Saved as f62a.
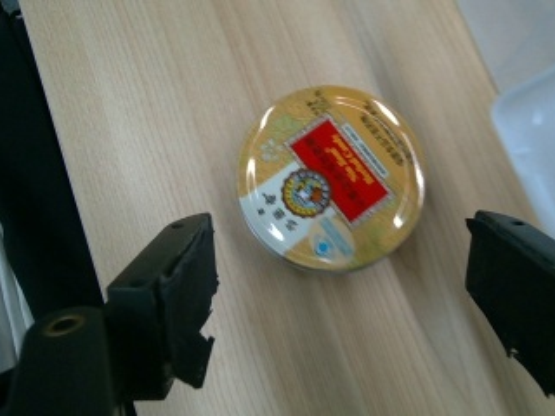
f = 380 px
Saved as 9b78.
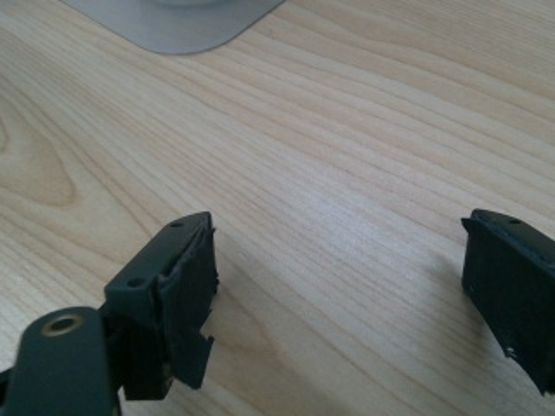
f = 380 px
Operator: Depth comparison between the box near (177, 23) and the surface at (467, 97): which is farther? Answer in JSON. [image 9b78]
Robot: {"answer": "box near (177, 23)"}
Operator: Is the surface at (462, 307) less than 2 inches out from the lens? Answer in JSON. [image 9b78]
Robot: {"answer": false}
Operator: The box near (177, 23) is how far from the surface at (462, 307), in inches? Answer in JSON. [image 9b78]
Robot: {"answer_in": 6.2}
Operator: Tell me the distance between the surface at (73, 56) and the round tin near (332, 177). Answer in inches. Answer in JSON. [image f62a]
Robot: {"answer_in": 5.2}
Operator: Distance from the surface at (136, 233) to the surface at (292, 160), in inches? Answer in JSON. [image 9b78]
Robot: {"answer_in": 2.1}
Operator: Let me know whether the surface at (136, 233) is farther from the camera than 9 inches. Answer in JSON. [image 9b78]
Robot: {"answer": false}
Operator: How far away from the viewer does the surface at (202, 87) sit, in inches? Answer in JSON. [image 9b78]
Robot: {"answer_in": 5.7}
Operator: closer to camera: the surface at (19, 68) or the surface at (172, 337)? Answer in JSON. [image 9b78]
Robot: {"answer": "surface at (172, 337)"}
